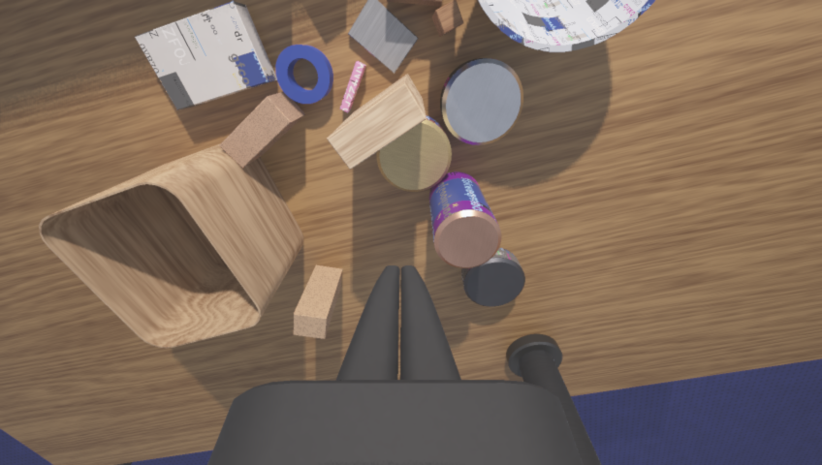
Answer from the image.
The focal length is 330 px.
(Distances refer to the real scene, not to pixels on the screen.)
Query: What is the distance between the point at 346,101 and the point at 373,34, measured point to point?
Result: approx. 71 mm
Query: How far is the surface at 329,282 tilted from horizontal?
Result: approx. 90°
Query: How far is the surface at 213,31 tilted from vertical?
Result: approx. 90°
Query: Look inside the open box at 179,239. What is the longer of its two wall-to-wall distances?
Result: approx. 162 mm
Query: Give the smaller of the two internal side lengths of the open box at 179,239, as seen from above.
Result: approx. 140 mm
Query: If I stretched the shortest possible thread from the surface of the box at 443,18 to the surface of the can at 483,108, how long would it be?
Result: approx. 33 mm
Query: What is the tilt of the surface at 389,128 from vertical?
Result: approx. 90°
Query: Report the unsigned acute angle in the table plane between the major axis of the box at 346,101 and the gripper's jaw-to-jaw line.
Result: approx. 66°
